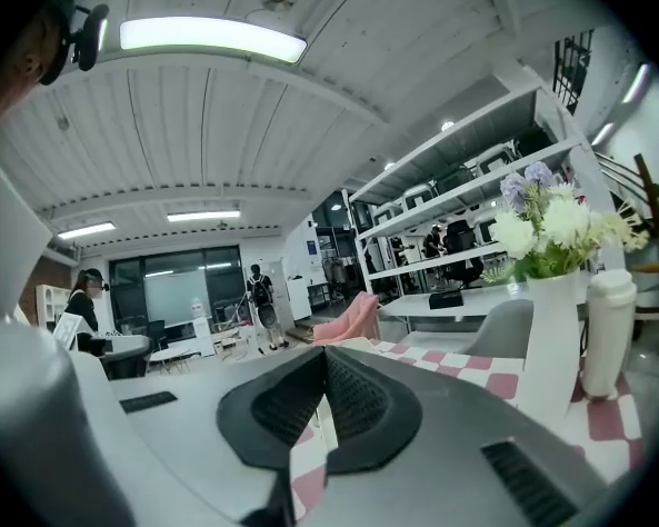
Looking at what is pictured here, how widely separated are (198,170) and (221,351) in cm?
372.3

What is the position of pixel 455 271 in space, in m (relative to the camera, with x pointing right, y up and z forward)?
(1.809, -0.119, 2.100)

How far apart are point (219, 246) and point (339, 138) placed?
158.37 inches

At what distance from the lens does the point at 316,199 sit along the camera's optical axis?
3.331m

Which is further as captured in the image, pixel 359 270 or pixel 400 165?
pixel 359 270

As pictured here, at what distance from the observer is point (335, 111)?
1.601 meters

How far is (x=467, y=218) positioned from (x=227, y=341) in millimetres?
5261

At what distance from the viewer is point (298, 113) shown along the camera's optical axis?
153.1 cm

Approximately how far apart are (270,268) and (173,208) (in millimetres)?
2549

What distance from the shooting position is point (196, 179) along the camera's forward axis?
6.504ft

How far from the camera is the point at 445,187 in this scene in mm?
1116

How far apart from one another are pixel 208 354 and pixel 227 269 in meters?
2.232

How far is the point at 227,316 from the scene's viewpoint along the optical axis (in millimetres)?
3952

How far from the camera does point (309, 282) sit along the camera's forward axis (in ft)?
17.022

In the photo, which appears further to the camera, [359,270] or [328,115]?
[359,270]

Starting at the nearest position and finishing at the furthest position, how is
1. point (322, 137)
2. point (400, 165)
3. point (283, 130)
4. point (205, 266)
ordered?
point (400, 165)
point (283, 130)
point (322, 137)
point (205, 266)

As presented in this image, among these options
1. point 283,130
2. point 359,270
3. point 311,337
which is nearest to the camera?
point 283,130

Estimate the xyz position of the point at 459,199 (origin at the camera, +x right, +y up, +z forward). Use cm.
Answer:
(105.5, 51.7, 111.9)

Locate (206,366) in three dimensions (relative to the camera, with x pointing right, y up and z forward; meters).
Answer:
(-2.385, -2.003, 2.498)

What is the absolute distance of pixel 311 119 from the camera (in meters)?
1.654

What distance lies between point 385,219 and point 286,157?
174.3cm

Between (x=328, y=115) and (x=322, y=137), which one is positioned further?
(x=322, y=137)

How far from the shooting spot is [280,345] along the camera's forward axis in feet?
10.312
